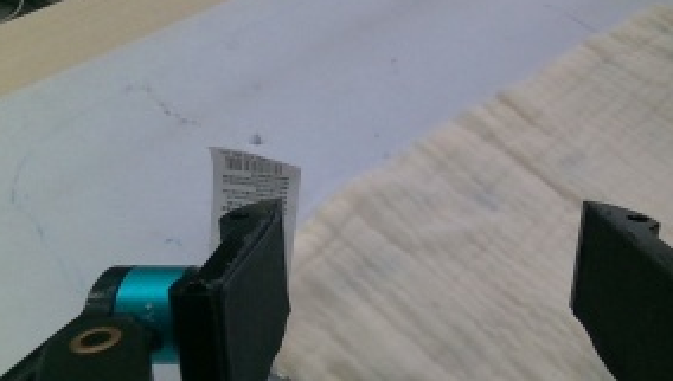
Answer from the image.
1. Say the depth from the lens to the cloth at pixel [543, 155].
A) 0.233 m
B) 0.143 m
A) 0.233 m
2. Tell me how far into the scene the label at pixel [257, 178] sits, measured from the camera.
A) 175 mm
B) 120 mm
A) 175 mm
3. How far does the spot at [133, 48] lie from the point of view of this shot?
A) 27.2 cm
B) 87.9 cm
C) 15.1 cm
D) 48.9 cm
A) 27.2 cm
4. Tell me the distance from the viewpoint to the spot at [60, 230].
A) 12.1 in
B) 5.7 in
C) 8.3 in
C) 8.3 in
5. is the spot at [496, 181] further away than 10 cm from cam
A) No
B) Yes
B) Yes
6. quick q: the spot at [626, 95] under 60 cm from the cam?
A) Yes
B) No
A) Yes
